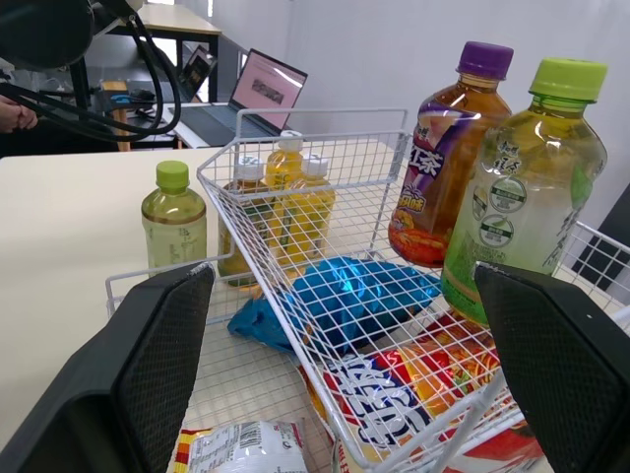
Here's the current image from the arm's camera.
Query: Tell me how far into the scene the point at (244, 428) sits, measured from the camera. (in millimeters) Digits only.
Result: 271
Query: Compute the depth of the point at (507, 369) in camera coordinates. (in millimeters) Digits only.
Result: 88
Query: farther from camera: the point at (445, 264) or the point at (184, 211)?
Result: point at (184, 211)
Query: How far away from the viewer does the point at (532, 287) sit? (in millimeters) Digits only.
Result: 78
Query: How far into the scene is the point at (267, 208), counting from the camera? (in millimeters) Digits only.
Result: 394
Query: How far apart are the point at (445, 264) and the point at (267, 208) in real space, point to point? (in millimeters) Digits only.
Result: 198
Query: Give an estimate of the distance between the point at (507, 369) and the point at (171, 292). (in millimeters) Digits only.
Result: 75
